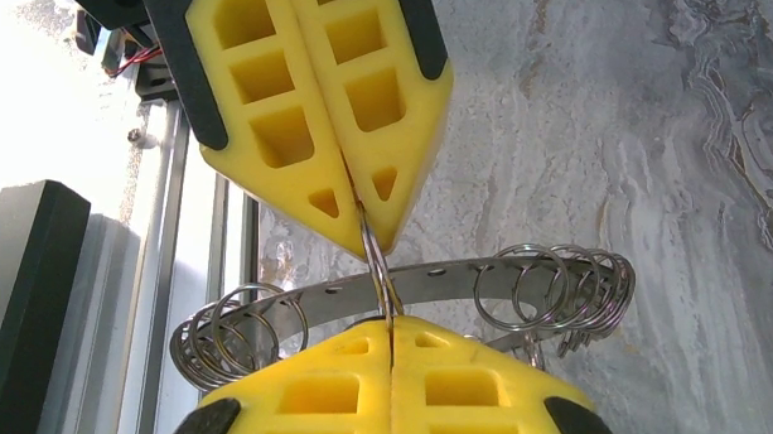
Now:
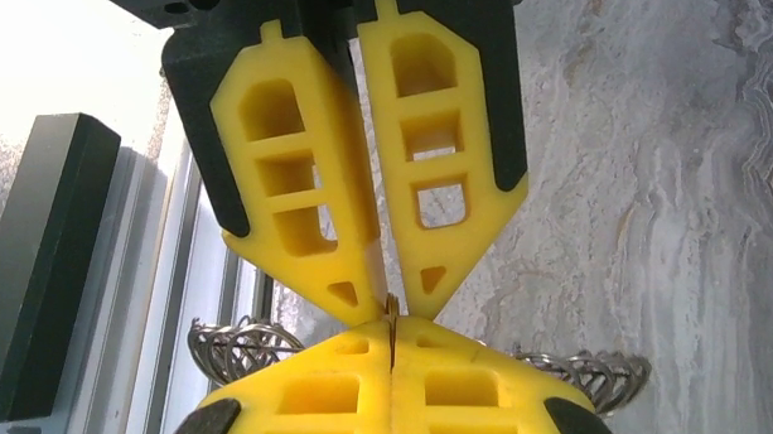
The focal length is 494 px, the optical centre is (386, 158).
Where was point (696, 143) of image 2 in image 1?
[656, 132]
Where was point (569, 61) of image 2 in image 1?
[523, 76]
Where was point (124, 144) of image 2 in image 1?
[94, 211]
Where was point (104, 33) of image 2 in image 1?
[71, 110]
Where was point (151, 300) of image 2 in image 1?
[129, 365]
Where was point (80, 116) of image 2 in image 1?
[47, 183]
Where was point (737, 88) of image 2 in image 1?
[682, 79]
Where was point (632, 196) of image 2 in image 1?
[605, 189]
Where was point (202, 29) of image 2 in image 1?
moved
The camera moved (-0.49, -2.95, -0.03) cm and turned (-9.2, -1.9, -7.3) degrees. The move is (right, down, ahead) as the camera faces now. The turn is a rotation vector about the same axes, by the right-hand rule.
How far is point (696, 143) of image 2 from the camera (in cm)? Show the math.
In image 1: (656, 132)
Lens distortion: small
With the camera's turn undone = (656, 132) rotated by (9.2, 1.9, 7.3) degrees = (689, 87)
Parallax in y = 87 - 143 = -56 px
Pixels from centre = 87 - 158 = -71 px
Depth = (focal length * move down - pixels from centre * move ahead) / parallax = (494 * (-2.95) - (-71) * (-0.03)) / (-56) = (-1457.3 - 2.13) / (-56) = -1459.43 / (-56) = 26.1 cm
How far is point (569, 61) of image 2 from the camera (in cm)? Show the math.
In image 1: (523, 76)
Lens distortion: small
With the camera's turn undone = (523, 76) rotated by (9.2, 1.9, 7.3) degrees = (561, 11)
Parallax in y = 11 - 61 = -50 px
Pixels from centre = 11 - 158 = -147 px
Depth = (focal length * move down - pixels from centre * move ahead) / parallax = (494 * (-2.95) - (-147) * (-0.03)) / (-50) = (-1457.3 - 4.41) / (-50) = -1461.71 / (-50) = 29.2 cm
